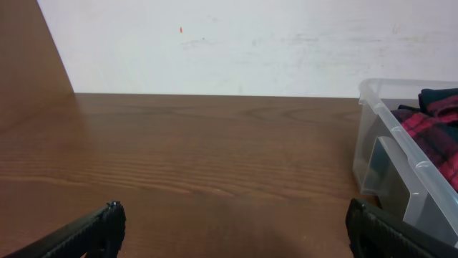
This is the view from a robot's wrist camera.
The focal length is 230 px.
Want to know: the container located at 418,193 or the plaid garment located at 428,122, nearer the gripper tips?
container
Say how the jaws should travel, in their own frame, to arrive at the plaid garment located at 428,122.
right: 22.2 cm, then down: 3.4 cm, then forward: 16.5 cm
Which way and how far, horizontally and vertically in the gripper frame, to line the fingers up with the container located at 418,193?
right: 15.4 cm, then down: 5.7 cm
